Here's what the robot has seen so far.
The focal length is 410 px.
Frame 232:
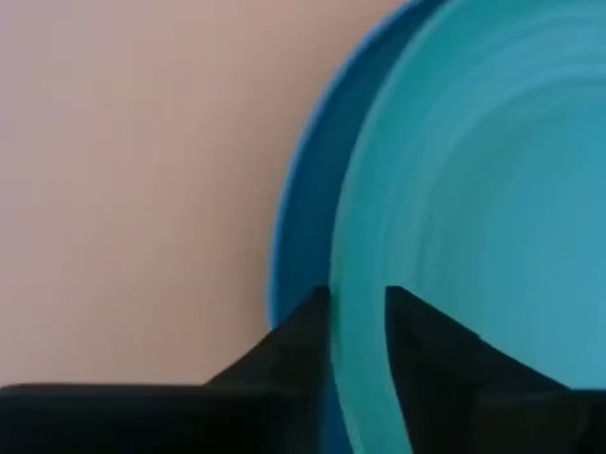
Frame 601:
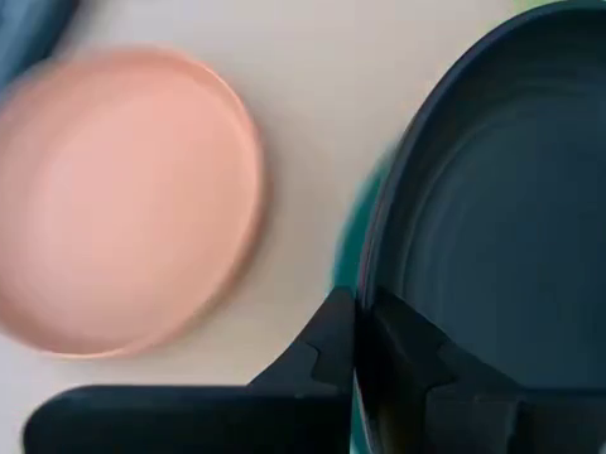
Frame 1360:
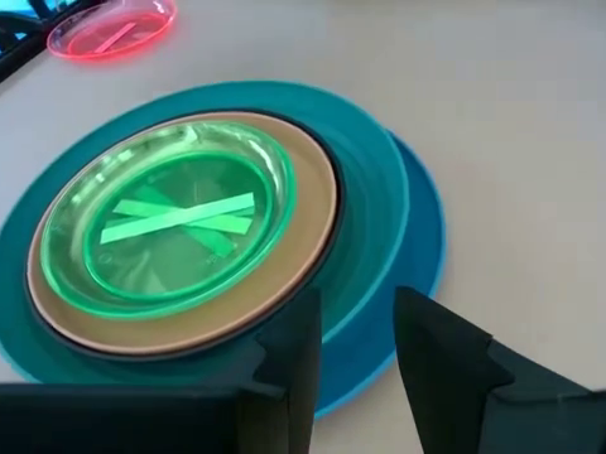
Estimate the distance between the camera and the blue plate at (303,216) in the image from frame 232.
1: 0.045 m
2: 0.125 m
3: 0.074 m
2
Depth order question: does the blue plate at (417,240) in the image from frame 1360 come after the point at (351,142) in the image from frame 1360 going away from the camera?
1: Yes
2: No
2
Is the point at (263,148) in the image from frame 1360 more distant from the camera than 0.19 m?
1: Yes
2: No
1
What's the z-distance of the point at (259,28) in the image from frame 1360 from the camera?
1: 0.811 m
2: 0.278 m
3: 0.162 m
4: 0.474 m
4
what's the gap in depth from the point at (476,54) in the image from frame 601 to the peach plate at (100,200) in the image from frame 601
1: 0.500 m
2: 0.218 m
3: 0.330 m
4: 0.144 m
4
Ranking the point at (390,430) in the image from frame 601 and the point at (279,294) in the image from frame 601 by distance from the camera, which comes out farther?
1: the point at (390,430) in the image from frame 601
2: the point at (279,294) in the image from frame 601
2
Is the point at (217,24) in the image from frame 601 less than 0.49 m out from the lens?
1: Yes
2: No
1
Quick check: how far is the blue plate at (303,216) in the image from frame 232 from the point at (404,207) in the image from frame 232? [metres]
0.032 m
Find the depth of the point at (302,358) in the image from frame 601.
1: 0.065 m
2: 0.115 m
1
